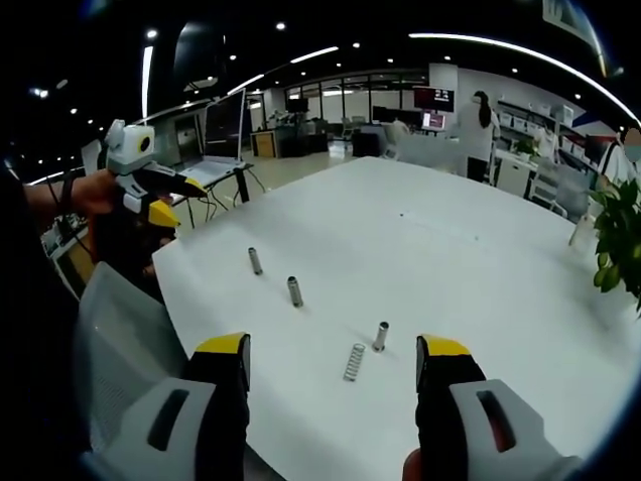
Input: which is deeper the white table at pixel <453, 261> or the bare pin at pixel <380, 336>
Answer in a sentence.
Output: From the camera's viewpoint, the farther of the white table at pixel <453, 261> and the bare pin at pixel <380, 336> is the white table.
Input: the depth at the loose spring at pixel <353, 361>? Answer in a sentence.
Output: The loose spring at pixel <353, 361> appears at a camera distance of 24.6 cm.
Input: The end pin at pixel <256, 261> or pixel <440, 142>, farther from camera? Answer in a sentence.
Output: As for the end pin at pixel <256, 261> and pixel <440, 142>, the farther away is pixel <440, 142>.
